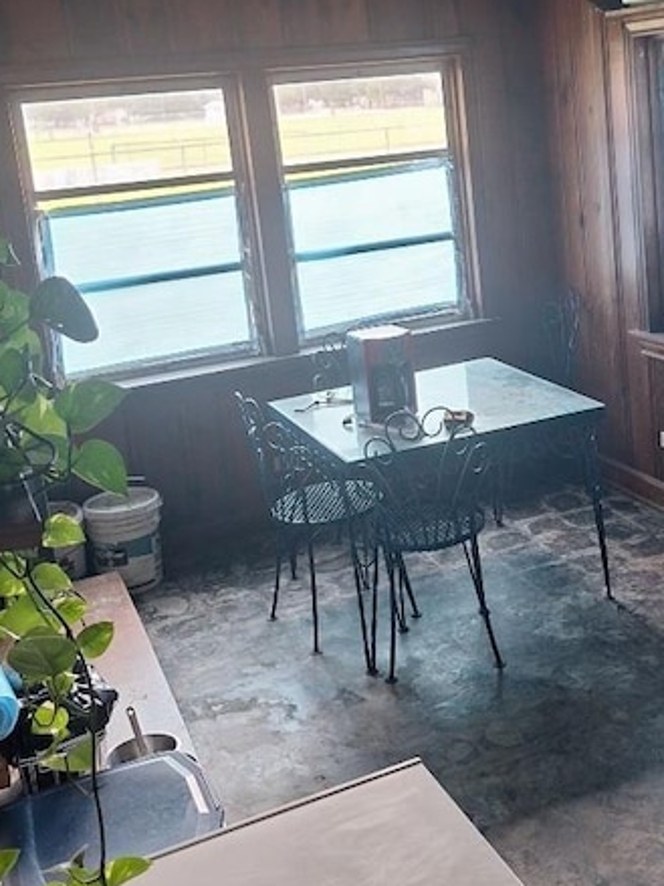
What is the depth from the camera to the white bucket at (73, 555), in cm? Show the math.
Edges: (64, 499), (74, 582)
Real span across the view ≈ 33.0 cm
Span in the image = √((74 - 64)² + (582 - 499)²) = 84 px
Focal length ≈ 1120 px
Distance = focal length · real span / span in the image = 1120 · 33.0 / 84 = 440.0 cm
